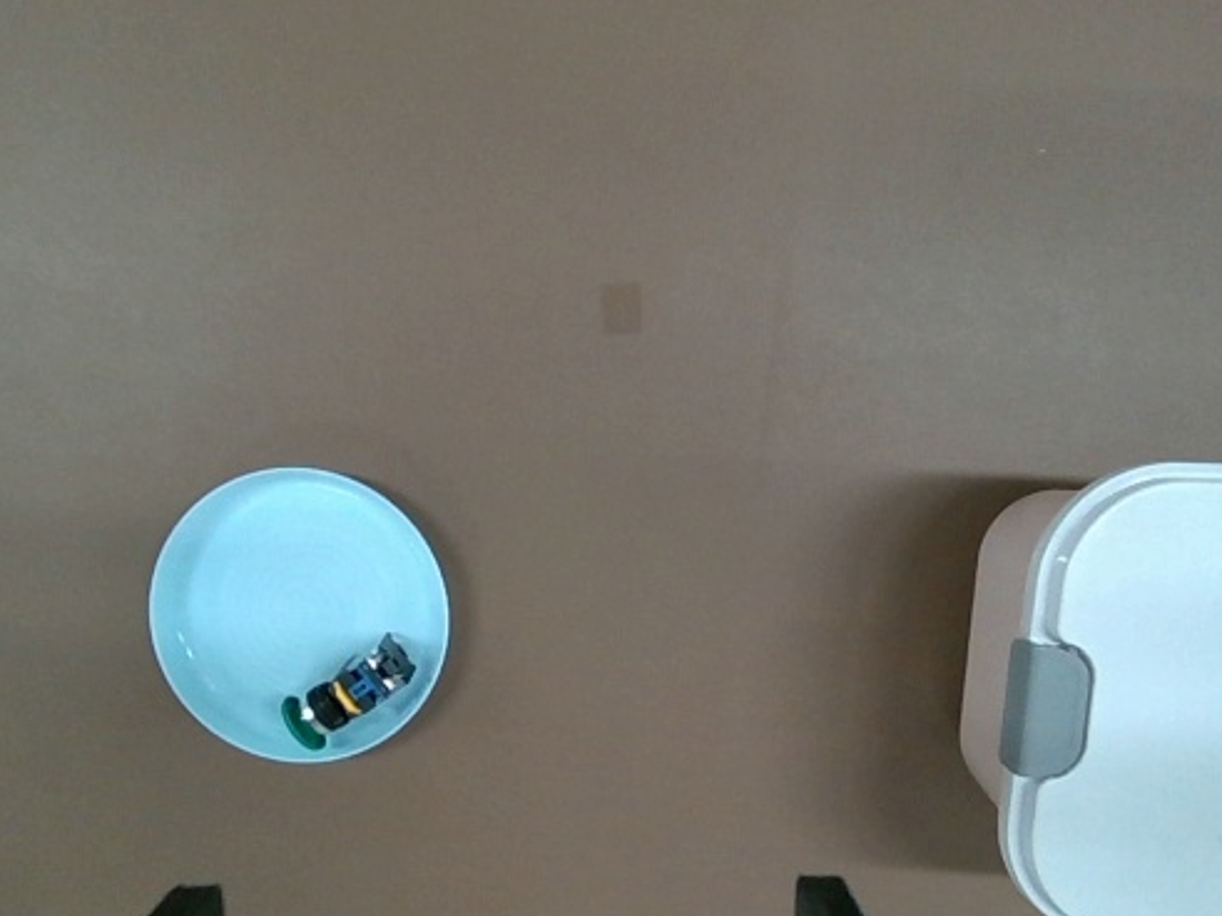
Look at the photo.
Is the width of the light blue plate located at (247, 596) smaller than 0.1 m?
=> No
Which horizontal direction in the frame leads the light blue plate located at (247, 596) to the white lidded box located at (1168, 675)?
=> Right
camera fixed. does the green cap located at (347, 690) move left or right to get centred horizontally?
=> Right
